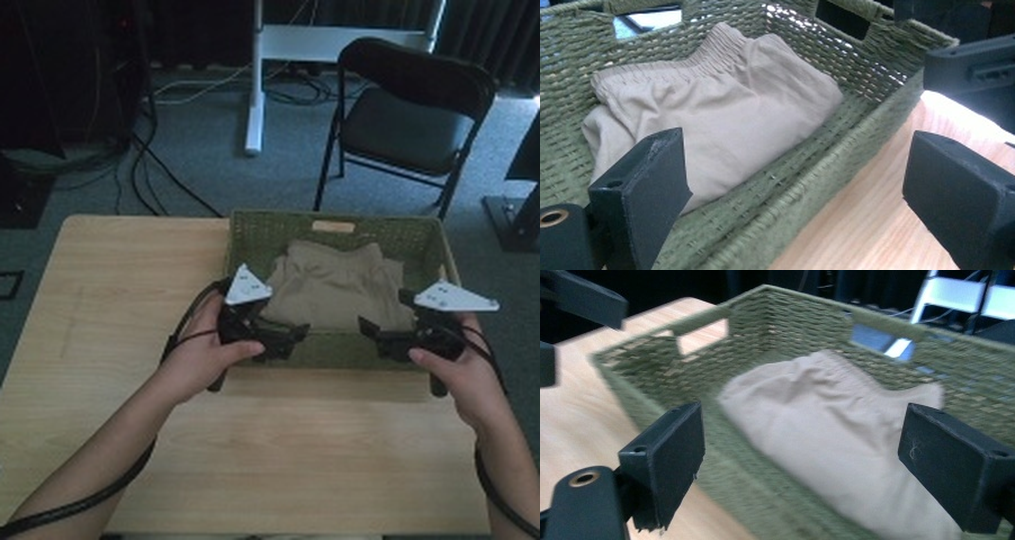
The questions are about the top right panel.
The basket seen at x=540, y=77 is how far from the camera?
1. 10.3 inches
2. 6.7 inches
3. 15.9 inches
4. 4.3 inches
1
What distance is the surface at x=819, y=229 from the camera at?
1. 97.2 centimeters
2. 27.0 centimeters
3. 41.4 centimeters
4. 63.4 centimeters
2
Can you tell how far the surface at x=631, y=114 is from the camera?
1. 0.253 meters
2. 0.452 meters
1
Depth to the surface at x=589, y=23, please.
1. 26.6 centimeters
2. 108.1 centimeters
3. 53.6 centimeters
1
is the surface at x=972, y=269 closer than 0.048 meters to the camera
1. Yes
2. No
2
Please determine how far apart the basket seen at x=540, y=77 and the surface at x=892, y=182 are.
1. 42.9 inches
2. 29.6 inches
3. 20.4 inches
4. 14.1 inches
4
